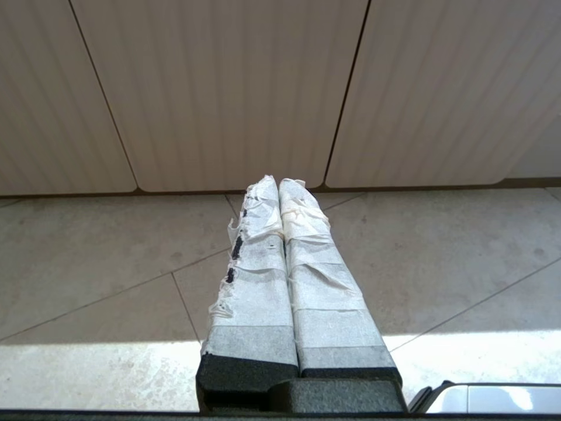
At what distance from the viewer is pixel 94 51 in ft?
1.857

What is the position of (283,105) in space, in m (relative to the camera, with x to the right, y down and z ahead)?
(0.003, -0.190, 0.696)

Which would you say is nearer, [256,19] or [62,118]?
[256,19]

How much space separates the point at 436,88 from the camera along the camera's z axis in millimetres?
697

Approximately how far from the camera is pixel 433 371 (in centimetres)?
72.7

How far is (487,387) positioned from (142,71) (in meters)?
0.659

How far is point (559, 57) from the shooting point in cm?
66.6

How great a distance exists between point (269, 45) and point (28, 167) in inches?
22.34

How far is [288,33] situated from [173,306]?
0.551 meters

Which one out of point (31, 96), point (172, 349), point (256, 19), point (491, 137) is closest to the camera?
point (256, 19)

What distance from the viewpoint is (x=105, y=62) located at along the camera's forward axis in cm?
58.3

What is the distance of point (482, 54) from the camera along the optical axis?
64.9 cm

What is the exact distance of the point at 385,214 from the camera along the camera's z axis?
94.2 cm

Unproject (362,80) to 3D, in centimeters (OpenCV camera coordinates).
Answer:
(13.8, -22.3, 66.8)

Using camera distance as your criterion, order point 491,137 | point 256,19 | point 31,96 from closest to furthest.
point 256,19
point 31,96
point 491,137

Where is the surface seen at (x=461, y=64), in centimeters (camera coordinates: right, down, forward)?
(29.8, -24.3, 66.0)

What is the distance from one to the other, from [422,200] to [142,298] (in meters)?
0.700

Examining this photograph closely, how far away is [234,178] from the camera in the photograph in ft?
2.800

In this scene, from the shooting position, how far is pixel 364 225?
91.6 centimetres

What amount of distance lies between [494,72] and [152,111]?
1.962ft

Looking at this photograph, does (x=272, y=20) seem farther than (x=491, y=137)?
No

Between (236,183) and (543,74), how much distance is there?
1.986 ft

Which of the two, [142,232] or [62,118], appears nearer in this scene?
[62,118]
